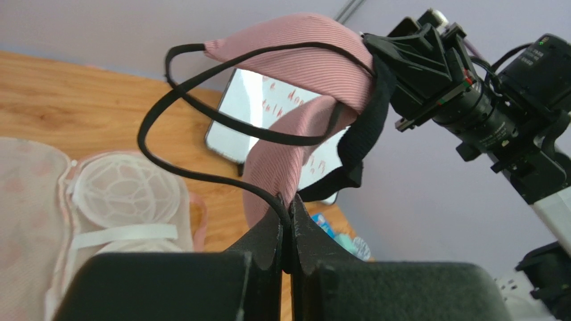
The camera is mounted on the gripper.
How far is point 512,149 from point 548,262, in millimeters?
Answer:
About 256mm
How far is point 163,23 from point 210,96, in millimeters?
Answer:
About 234mm
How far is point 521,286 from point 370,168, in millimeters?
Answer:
About 484mm
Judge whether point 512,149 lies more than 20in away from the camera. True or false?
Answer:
False
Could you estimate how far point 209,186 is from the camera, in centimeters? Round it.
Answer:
About 61cm
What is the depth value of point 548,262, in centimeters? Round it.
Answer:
About 43cm
